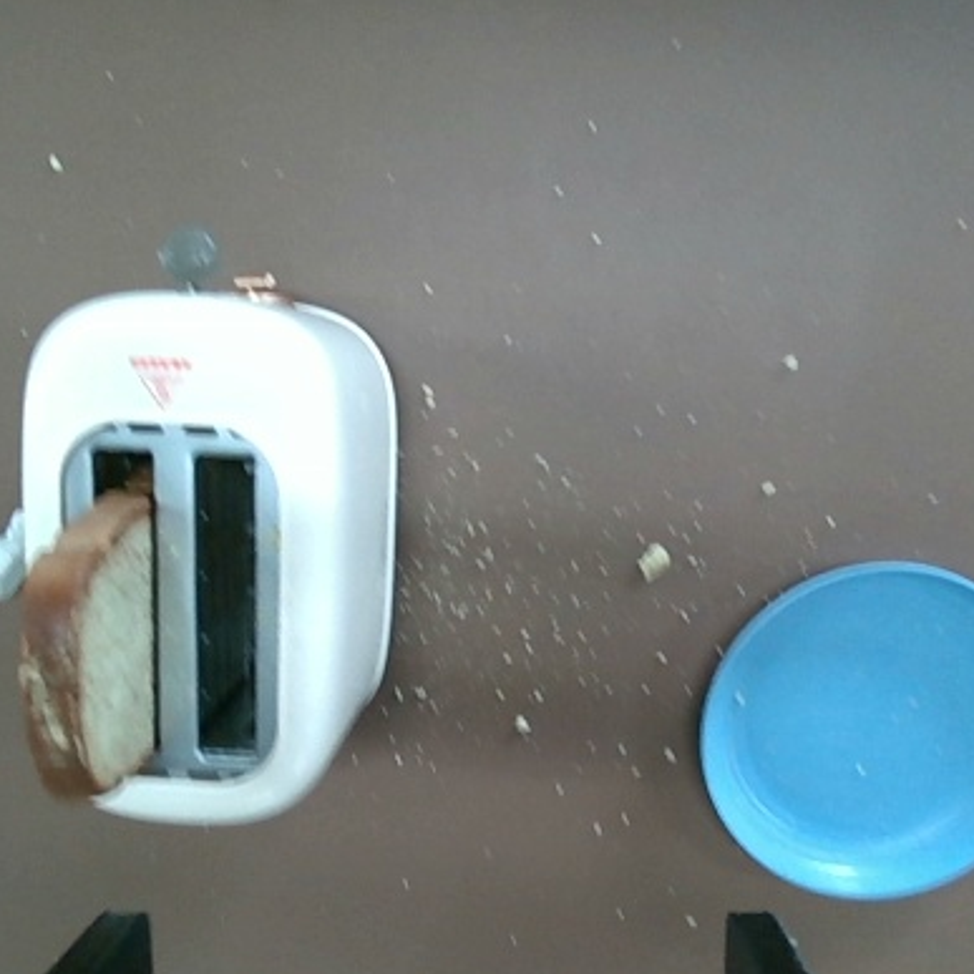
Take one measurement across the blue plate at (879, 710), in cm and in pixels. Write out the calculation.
Real span ≈ 19.7 cm
Opposite edges: (878, 565), (878, 897)
Apparent span = 897 - 565 = 332 px
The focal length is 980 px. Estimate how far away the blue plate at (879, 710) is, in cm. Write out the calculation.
Depth = focal length · real span / apparent span = 980 · 19.7 / 332 = 58.2 cm
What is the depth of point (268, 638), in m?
0.40
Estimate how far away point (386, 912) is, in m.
0.60
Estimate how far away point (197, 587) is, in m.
0.40
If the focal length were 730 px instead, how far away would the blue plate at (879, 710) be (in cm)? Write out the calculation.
Depth = focal length · real span / apparent span = 730 · 19.7 / 332 = 43.3 cm
